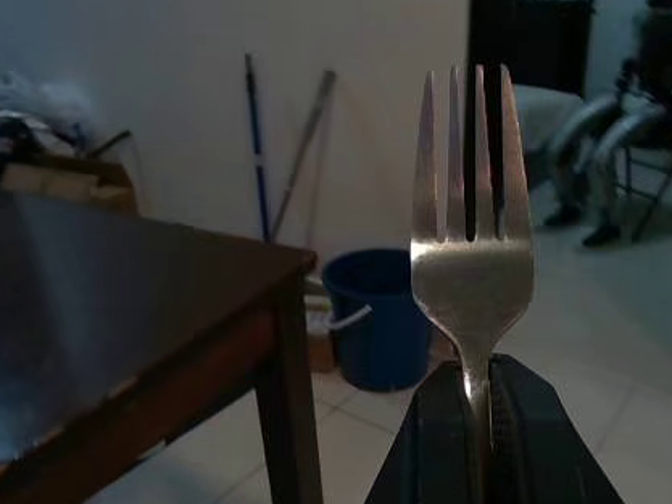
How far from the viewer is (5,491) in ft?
1.146

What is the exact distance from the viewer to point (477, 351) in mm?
105

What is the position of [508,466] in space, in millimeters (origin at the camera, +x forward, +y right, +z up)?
(77, 21, -26)

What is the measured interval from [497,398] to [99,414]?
0.352m

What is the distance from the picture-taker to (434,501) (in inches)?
2.73

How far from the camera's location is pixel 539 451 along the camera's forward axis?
2.95 inches

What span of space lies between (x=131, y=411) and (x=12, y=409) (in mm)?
65

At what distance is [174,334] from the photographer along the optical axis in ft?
1.478

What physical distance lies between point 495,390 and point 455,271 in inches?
1.11

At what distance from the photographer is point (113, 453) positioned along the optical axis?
16.19 inches

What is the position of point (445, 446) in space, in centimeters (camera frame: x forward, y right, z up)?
(7.7, 1.3, -2.4)

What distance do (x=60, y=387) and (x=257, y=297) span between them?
5.74 inches

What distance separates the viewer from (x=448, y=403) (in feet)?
0.284

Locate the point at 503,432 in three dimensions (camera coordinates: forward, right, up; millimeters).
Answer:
(82, 22, -24)

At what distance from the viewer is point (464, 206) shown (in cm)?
12.0

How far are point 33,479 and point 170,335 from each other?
12.1cm

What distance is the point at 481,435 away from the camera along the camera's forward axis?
0.287ft
